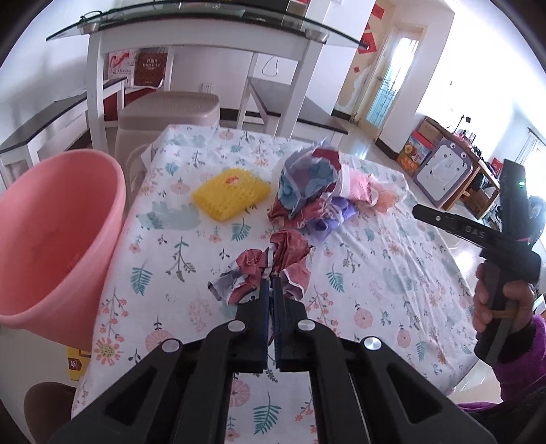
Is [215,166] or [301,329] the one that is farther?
[215,166]

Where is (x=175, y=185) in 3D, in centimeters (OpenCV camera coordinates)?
(-11.3, -4.3, 22.4)

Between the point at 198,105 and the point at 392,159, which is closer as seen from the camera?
the point at 198,105

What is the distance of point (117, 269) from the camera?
13.3 centimetres

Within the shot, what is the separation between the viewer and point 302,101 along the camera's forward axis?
538mm

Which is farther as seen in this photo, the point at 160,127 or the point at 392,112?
the point at 392,112

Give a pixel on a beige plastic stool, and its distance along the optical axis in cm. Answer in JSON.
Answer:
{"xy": [169, 112], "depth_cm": 42.3}

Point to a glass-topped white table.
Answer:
[204, 29]

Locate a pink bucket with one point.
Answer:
(49,246)

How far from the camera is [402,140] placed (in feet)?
6.783

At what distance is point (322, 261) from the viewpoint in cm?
21.0

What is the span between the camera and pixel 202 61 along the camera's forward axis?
1.225m

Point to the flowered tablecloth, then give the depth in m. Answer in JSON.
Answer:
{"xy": [375, 259], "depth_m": 0.236}

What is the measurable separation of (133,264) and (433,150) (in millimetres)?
2573

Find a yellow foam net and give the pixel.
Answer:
(230, 194)

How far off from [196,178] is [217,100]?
1.426ft

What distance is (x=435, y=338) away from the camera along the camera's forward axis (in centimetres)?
16.8

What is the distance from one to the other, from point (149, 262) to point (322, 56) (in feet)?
6.220

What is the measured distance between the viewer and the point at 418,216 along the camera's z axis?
211mm

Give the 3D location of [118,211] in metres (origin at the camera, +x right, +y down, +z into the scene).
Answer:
(-0.126, -0.011, 0.139)

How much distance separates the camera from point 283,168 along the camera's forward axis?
20.3 centimetres

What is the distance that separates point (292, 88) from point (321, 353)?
62.4cm
